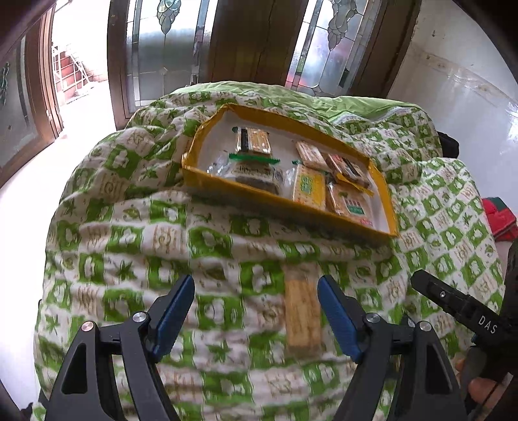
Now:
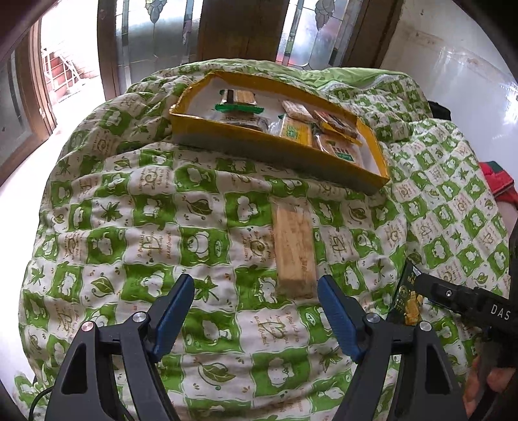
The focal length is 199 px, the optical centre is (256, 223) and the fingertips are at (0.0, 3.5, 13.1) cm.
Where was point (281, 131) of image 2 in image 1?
[295, 184]
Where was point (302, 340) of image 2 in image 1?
[304, 394]
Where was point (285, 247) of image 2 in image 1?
[296, 318]
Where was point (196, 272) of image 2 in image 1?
[213, 336]
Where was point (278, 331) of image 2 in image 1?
[284, 388]
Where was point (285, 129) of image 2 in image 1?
[299, 181]
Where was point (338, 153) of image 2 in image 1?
[350, 207]
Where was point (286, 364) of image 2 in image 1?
[290, 412]
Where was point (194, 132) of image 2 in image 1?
[207, 187]
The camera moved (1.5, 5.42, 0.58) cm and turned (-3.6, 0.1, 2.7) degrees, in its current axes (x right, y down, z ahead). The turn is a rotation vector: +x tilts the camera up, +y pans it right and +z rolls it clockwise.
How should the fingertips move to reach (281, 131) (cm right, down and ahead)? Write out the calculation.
In image 1: (295, 184)
Lens distortion: too large to triangulate
Estimated depth ~ 24.2 cm
Right of the camera ~ 3.4 cm
Down from the camera ~ -12.1 cm
Offset = (right, down, depth) - fingertips = (3.4, -12.1, 24.2) - (0.0, 3.5, 13.1) = (3.4, -15.6, 11.1) cm
If I closed now, would that point be between the fingertips? no
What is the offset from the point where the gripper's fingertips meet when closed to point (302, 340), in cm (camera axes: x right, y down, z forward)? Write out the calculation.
In image 1: (304, 394)
Lens distortion: too large to triangulate
Estimated depth ~ 13.1 cm
Right of the camera ~ 3.5 cm
Down from the camera ~ 9.0 cm
Offset = (right, down, depth) - fingertips = (3.5, 9.0, 13.1) - (0.0, 3.5, 13.1) = (3.5, 5.5, 0.0) cm
If I closed now, would that point be between the fingertips? no
